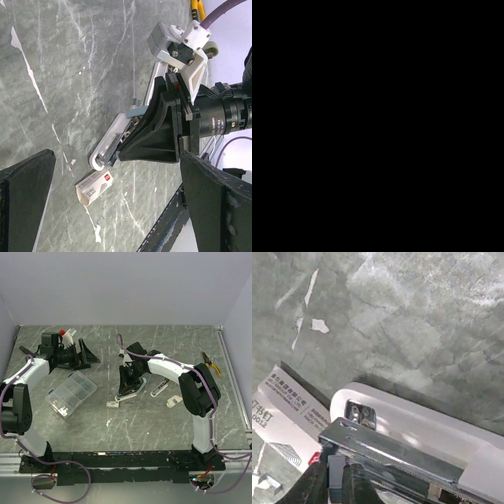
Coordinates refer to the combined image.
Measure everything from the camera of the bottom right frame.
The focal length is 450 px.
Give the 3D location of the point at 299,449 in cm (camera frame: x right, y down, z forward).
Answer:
(-3.5, 3.1, 19.2)

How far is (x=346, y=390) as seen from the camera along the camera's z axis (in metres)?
0.18

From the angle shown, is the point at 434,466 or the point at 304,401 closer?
the point at 434,466

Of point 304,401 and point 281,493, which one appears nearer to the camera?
point 304,401

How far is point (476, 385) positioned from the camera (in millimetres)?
156

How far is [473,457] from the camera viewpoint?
15.0cm

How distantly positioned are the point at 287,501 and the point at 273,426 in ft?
0.31

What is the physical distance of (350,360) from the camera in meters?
0.18

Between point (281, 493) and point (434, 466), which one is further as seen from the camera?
point (281, 493)

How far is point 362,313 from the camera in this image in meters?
0.17

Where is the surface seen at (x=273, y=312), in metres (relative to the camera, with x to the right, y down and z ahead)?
(-0.046, -0.028, 0.192)

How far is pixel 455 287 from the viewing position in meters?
0.14

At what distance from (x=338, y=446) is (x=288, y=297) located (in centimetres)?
6.7

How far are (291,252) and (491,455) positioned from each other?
105 mm

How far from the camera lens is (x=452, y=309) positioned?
149mm

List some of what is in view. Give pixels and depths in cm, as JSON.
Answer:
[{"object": "stapler", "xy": [491, 476], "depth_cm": 14.3}]

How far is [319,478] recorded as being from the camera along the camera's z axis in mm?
119

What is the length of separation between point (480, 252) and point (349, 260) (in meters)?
0.05
